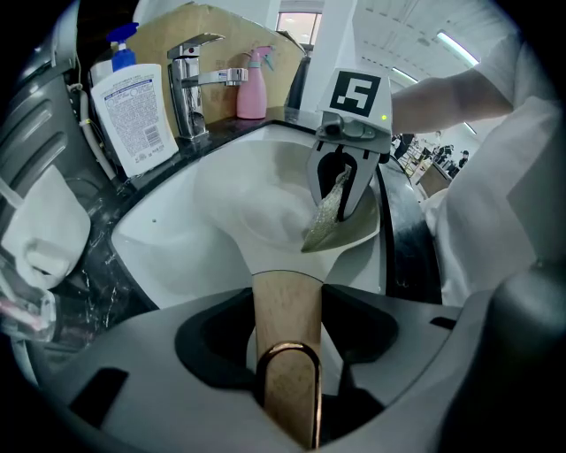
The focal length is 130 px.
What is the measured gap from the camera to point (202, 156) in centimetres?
19.1

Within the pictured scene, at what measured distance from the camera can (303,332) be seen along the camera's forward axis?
0.214ft

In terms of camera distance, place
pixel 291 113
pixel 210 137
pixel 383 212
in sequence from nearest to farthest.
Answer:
pixel 383 212, pixel 210 137, pixel 291 113

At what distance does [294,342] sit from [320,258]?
0.068 m

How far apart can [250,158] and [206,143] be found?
0.099 metres

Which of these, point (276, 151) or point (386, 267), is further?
point (276, 151)

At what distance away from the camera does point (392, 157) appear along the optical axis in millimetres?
333

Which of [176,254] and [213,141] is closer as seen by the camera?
[176,254]

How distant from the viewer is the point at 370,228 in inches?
6.12

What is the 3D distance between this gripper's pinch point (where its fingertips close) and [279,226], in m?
0.141

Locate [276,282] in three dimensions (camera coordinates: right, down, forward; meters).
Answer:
(-0.005, 0.039, 0.084)

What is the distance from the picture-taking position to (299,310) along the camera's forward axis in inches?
2.98

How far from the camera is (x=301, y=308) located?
0.253 ft

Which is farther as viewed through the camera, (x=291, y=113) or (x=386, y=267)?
(x=291, y=113)

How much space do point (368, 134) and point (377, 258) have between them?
0.496 ft

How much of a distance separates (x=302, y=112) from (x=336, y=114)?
1.525 ft

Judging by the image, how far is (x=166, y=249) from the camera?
146 mm

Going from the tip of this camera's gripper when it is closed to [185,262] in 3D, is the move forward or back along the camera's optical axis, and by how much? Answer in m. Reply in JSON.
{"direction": "forward", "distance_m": 0.034}

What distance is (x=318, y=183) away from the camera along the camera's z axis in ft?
0.613

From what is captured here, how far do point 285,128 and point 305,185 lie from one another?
0.186 meters

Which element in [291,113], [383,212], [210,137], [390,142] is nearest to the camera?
[390,142]

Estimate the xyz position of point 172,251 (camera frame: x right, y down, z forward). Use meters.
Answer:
(-0.149, 0.037, 0.146)

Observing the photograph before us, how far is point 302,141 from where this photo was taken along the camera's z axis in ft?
1.041

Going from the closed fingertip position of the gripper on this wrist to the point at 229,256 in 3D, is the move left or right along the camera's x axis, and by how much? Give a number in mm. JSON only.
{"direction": "left", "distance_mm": 77}

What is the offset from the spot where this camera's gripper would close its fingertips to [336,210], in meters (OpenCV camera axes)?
(0.058, -0.071, 0.051)

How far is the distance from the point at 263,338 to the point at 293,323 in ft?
0.062

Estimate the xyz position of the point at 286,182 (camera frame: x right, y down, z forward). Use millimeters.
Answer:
(8, -99, 310)
